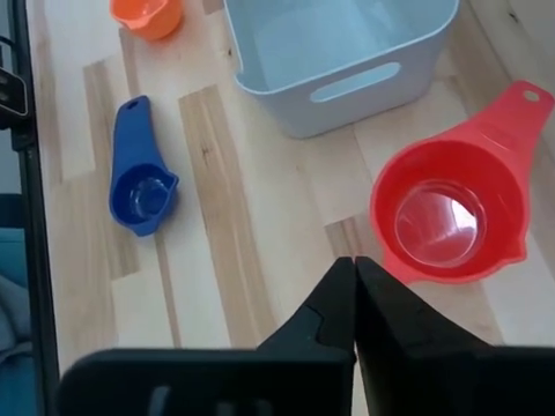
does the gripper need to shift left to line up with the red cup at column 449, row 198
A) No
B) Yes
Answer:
A)
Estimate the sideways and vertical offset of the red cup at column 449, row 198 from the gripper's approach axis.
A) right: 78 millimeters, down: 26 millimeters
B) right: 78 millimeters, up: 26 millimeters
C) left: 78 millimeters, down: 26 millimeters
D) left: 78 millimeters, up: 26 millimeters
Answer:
A)
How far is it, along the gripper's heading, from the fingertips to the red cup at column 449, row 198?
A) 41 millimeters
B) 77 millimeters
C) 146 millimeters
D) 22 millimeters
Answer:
C)
